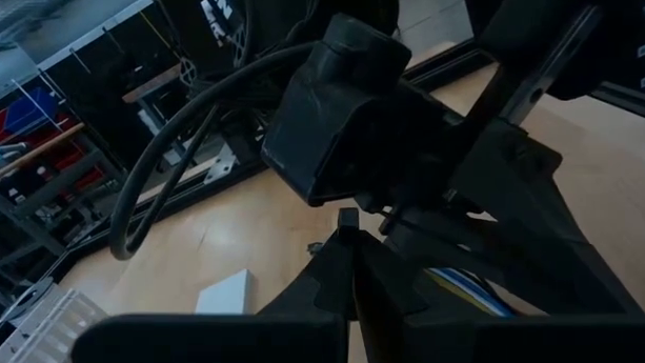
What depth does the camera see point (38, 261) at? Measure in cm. 306 centimetres.
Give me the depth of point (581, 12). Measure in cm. 12 centimetres.
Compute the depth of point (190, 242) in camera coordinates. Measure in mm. 425 millimetres.
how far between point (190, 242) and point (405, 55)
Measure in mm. 379 millimetres.
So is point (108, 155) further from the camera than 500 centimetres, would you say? Nope.
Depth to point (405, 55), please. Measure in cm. 12 centimetres.
